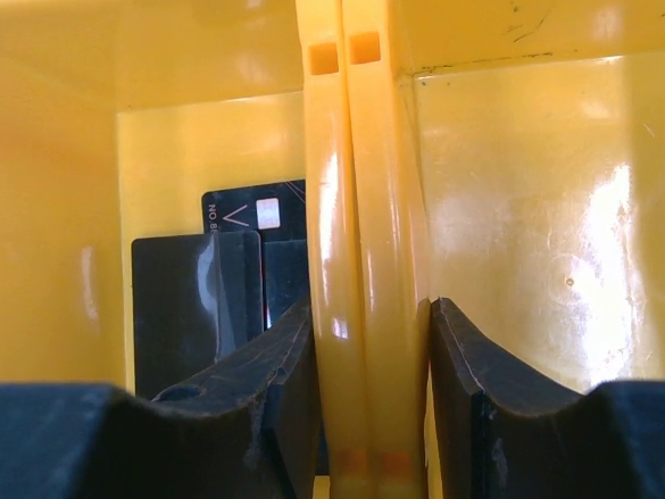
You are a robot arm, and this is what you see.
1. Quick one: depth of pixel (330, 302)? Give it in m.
Approximately 0.109 m
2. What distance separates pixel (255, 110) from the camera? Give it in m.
Approximately 0.196 m
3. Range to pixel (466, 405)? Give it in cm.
Approximately 7.8 cm
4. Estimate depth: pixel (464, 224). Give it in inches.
Approximately 7.0 in
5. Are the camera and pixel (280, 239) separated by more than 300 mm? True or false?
False
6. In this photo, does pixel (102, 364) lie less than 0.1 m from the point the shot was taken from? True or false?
False
